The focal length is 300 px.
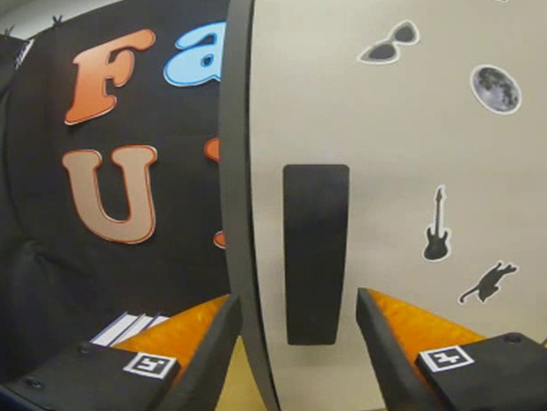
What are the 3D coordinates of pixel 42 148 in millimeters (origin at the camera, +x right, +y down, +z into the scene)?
(-723, -192, 701)

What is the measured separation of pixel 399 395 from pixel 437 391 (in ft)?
0.06

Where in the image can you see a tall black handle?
(316, 248)

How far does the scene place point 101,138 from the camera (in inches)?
26.36

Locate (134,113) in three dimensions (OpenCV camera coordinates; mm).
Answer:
(-348, -255, 648)

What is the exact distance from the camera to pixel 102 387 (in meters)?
0.06

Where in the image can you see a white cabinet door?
(489, 157)

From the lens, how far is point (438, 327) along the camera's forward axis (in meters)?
0.10

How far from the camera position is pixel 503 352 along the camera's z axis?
65 millimetres

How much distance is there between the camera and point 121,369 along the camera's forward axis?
7.2 cm

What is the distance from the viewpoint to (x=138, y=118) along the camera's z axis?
2.132 feet

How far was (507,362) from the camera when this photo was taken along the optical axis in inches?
2.33

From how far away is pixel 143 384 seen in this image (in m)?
0.07
